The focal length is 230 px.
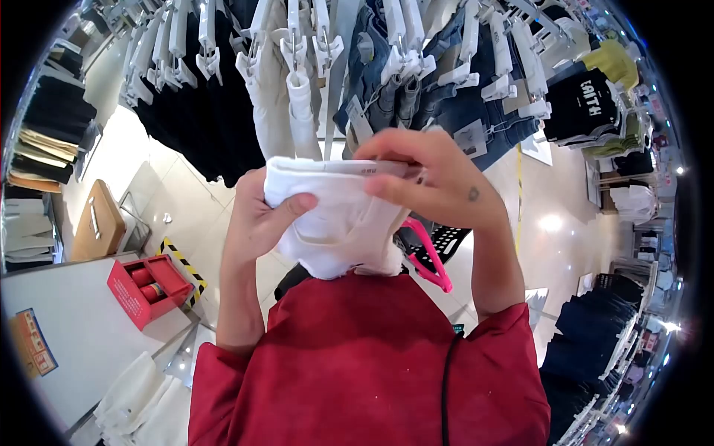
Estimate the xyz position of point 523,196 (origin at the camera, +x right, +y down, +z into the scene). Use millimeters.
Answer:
(1675, -294, 1638)

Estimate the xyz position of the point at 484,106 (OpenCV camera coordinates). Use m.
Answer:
(0.289, -0.251, 0.356)

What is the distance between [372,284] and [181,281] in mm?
1411

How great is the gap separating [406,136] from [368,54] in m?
0.24

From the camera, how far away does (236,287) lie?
0.769 ft

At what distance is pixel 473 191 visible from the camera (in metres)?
0.15

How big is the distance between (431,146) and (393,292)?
1.058ft

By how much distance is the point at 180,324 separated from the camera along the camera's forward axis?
1.21m

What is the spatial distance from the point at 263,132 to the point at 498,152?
1.345 ft

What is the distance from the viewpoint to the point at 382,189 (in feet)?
0.56

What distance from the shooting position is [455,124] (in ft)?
1.51

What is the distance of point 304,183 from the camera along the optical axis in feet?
0.56

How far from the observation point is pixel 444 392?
0.17m

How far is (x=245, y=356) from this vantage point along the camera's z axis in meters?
0.26

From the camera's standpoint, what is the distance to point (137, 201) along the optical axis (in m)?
1.27

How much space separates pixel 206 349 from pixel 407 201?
0.34 metres

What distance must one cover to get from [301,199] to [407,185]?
0.09 metres

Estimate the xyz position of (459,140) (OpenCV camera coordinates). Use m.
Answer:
(0.262, -0.200, 0.446)
